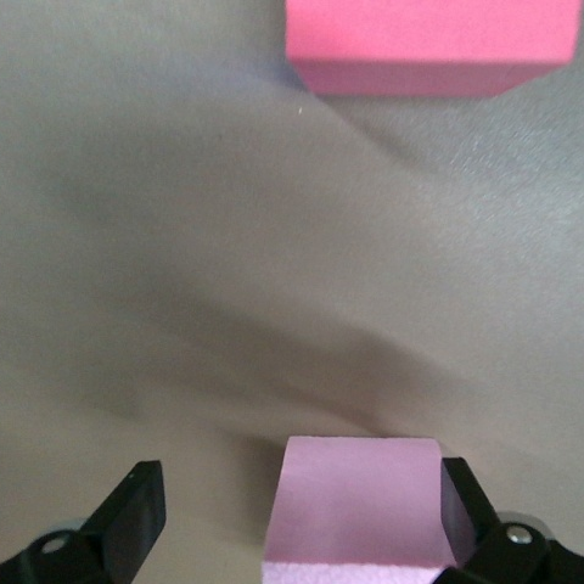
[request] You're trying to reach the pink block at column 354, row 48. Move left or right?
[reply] right
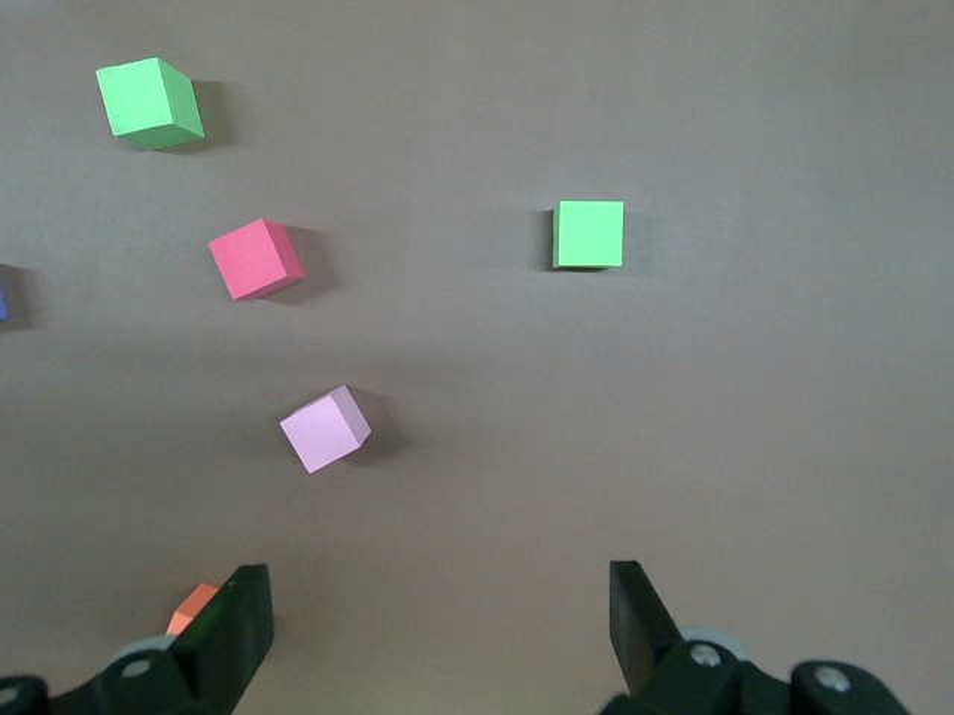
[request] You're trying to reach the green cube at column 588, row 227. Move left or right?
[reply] right
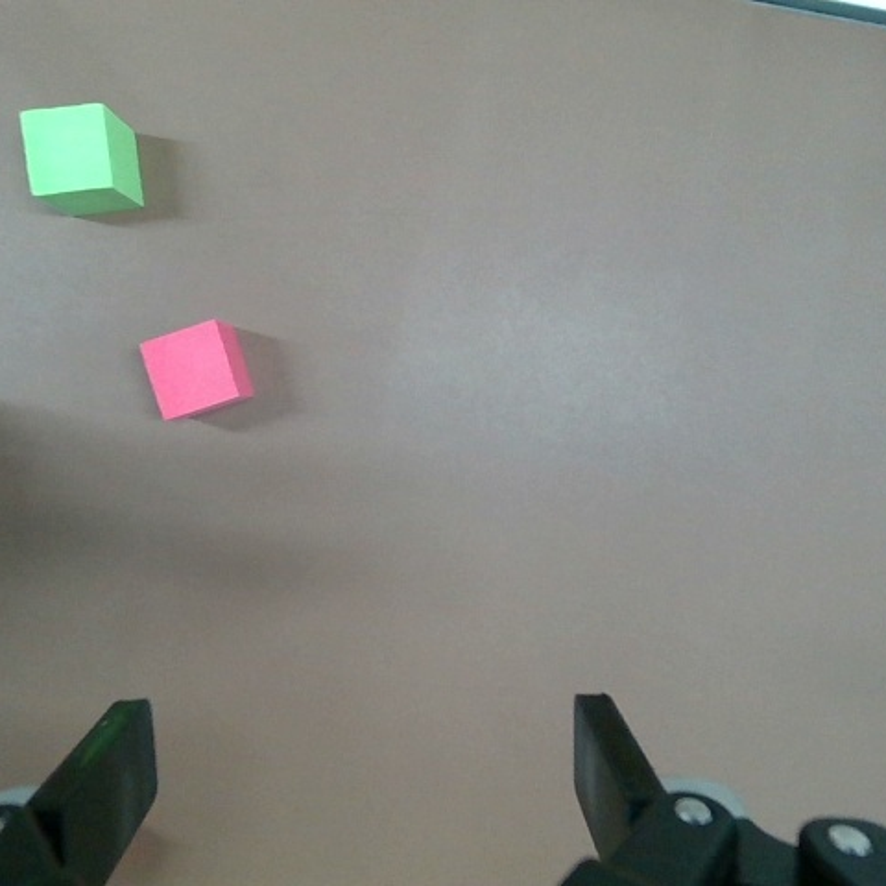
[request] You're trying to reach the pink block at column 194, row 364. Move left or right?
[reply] left
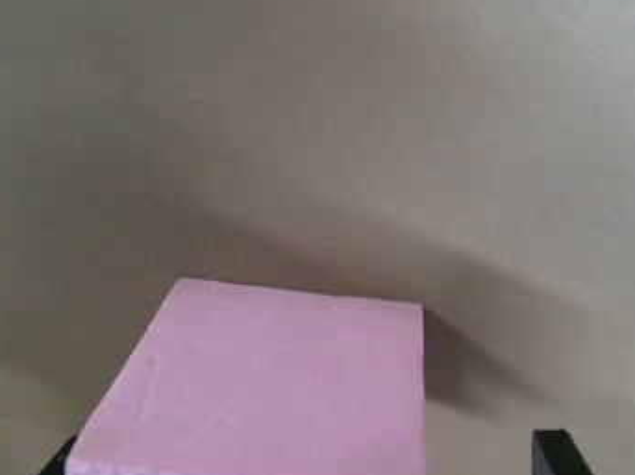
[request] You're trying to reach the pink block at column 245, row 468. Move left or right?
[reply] left
